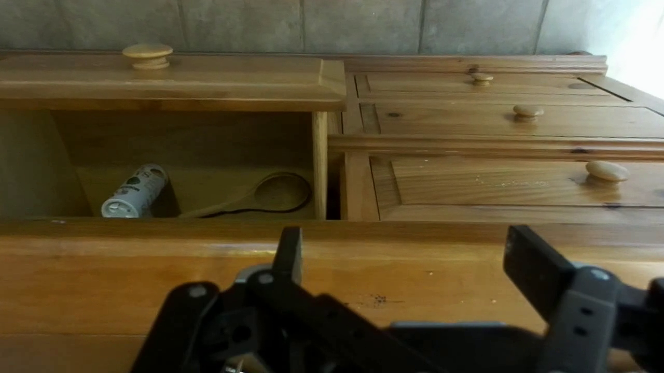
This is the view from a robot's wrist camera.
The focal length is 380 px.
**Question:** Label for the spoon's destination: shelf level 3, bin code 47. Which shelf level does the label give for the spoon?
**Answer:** The label gives shelf level 3.

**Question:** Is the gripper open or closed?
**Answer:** The gripper is open.

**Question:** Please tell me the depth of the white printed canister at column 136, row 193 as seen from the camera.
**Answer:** Estimated at 442 mm.

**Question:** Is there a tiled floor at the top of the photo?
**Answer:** Yes, there is.

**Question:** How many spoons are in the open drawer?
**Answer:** There is one spoon in the open drawer.

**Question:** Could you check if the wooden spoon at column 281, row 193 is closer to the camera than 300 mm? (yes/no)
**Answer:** No

